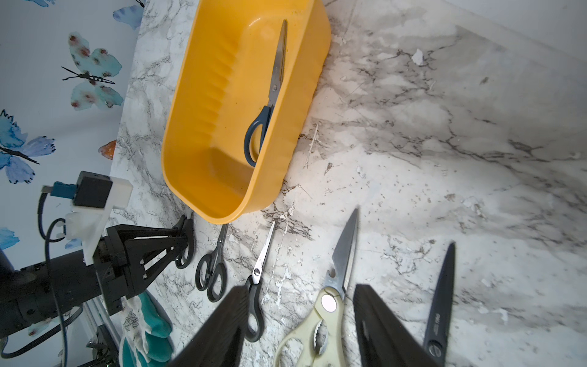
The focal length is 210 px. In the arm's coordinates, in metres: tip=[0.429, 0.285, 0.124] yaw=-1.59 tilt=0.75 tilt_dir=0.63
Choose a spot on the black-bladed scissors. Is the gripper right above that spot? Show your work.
Black-bladed scissors: at (261, 121)
Going straight down, the gripper lands at: (355, 253)
Error right in the picture: about -0.094 m
Error up in the picture: about 0.129 m
Picture right, in the arm's axes = (cos(yaw), sin(yaw)) = (cos(-1.59), sin(-1.59)) = (-0.019, -1.000)
Picture up, in the arm's axes = (-sin(yaw), cos(yaw)) = (1.000, -0.019)
Move = error right * picture right + error up * picture up = -0.094 * (-0.019, -1.000) + 0.129 * (1.000, -0.019) = (0.131, 0.092) m
New position = tip + move = (0.429, 0.285) + (0.131, 0.092) = (0.560, 0.377) m
Distance to move = sqrt(0.131^2 + 0.092^2) = 0.160 m
Lined up (within 0.02 m)? 0.160 >= 0.02, so no
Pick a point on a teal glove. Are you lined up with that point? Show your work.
Teal glove: at (145, 348)
Going straight down, the gripper lands at: (355, 253)
Error right in the picture: about -0.328 m
Error up in the picture: about -0.170 m
Picture right, in the arm's axes = (cos(yaw), sin(yaw)) = (cos(-1.59), sin(-1.59)) = (-0.019, -1.000)
Picture up, in the arm's axes = (-sin(yaw), cos(yaw)) = (1.000, -0.019)
Move = error right * picture right + error up * picture up = -0.328 * (-0.019, -1.000) + (-0.170) * (1.000, -0.019) = (-0.164, 0.331) m
New position = tip + move = (0.429, 0.285) + (-0.164, 0.331) = (0.265, 0.616) m
Distance to move = sqrt((-0.164)^2 + 0.331^2) = 0.369 m
Lined up (within 0.02 m)? 0.369 >= 0.02, so no
